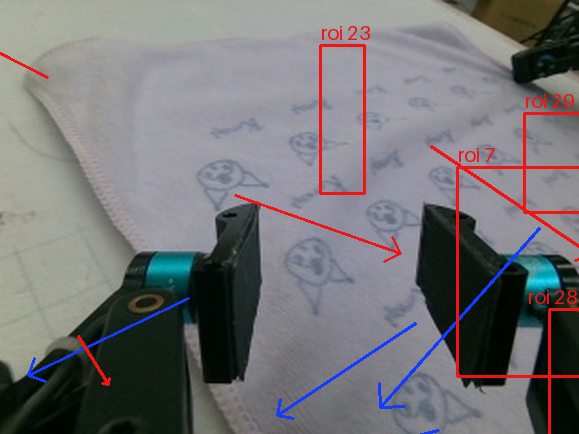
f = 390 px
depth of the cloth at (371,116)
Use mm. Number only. 239
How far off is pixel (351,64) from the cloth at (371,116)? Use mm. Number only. 68
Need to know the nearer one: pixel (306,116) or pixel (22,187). pixel (22,187)
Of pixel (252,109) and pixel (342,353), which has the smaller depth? pixel (342,353)
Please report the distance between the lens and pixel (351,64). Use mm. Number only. 285
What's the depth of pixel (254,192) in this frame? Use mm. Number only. 170
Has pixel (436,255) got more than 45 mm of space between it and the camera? Yep
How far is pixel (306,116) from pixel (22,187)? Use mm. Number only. 140
